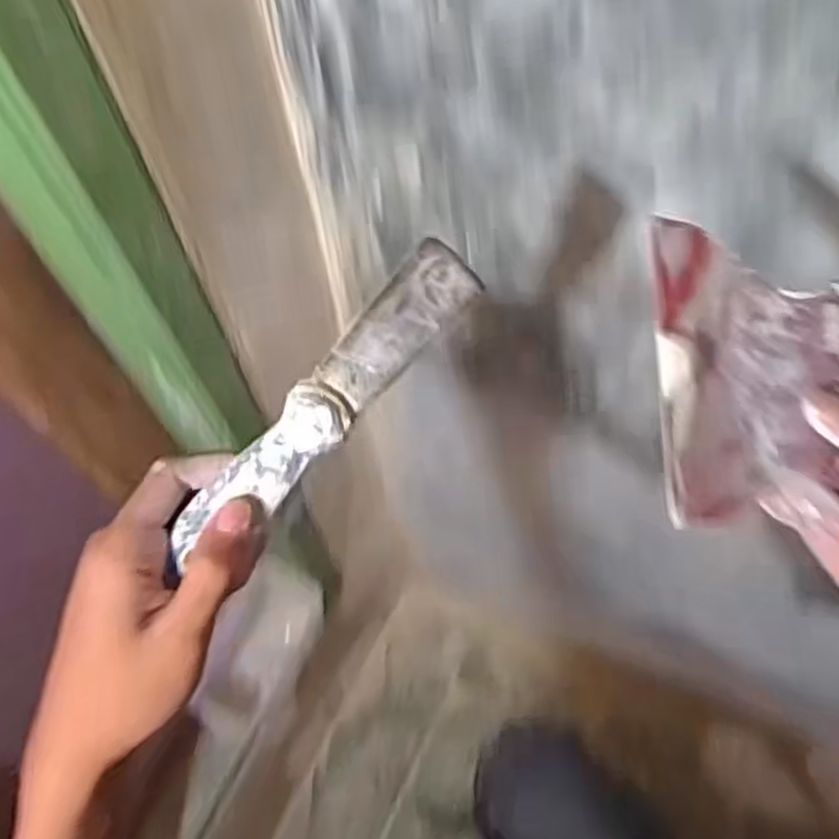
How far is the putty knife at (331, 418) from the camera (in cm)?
37.0
